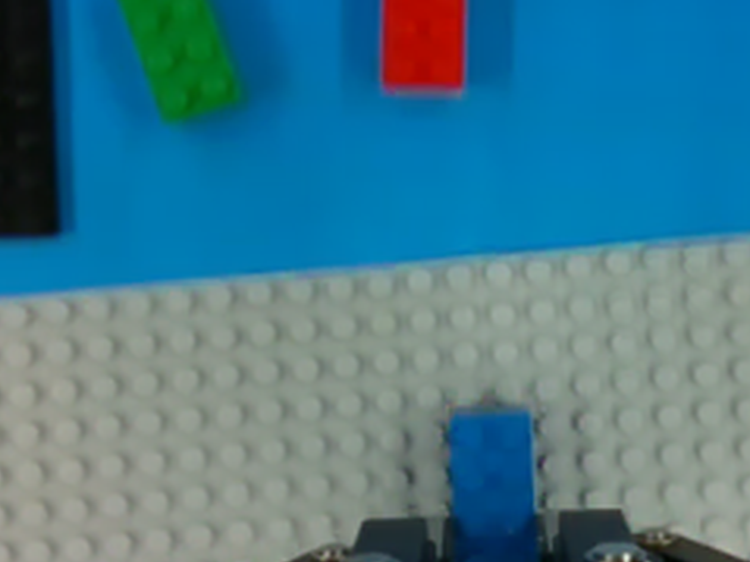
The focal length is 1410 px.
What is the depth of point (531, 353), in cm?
28.6
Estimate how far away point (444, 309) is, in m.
0.285
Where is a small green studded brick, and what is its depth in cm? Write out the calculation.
Location: (171, 20)
Edge pixels: (140, 51), (214, 24)
Size in pixels = sqrt((214 - 140)^2 + (51 - 24)^2) = 79 px
Physical size: about 1.5 cm
Depth = focal length * physical size / size in pixels = 1410 * 1.5 / 79 = 26.8 cm
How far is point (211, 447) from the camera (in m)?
0.286
